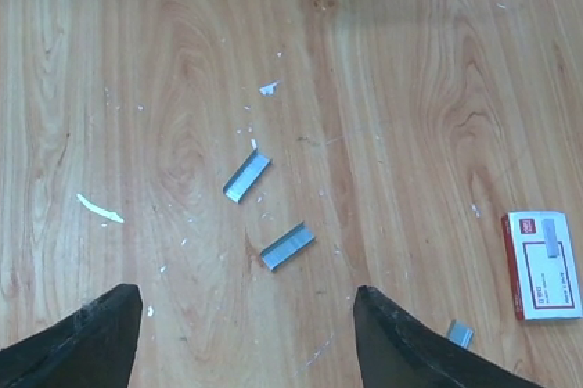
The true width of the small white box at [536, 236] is 4.2 centimetres.
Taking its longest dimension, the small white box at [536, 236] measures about 6.8 centimetres.
